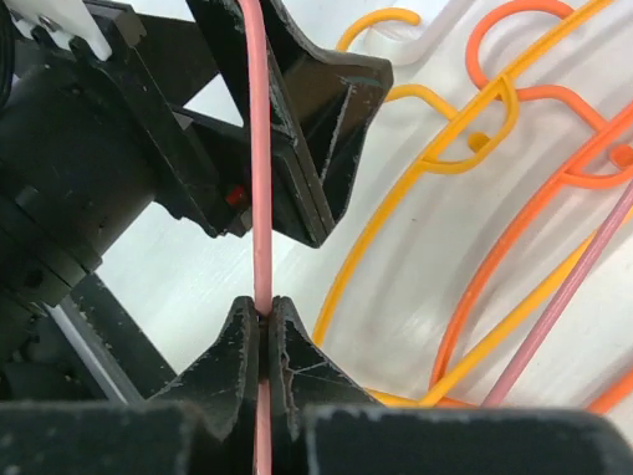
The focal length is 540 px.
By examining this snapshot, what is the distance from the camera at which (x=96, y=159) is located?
0.154m

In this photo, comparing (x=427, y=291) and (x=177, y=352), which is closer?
(x=427, y=291)

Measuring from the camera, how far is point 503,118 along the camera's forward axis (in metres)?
0.312

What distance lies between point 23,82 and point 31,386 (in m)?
0.251

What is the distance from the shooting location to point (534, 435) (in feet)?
0.113

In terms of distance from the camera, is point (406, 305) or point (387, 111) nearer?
point (406, 305)

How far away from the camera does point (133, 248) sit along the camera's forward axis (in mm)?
391

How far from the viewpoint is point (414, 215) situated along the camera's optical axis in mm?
318

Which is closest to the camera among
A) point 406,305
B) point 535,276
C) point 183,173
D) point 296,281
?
point 183,173

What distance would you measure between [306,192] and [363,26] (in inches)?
7.39

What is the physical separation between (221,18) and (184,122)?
41 millimetres

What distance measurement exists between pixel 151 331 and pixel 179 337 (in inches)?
0.98

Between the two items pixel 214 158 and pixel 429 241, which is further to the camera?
pixel 429 241

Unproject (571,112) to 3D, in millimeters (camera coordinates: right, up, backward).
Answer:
(136, 67, -300)

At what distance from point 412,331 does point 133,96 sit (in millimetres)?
211

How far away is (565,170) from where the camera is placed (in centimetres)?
27.9

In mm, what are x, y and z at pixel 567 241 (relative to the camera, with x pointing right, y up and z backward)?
(128, -2, -286)

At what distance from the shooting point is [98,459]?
3.1cm

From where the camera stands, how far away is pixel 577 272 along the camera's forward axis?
27.1 cm

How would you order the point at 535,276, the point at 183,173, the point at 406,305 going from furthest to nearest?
the point at 406,305 → the point at 535,276 → the point at 183,173

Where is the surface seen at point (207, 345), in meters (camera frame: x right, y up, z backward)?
(-0.073, -0.071, -0.350)

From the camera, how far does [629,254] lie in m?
0.274

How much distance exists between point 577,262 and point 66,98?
239 mm
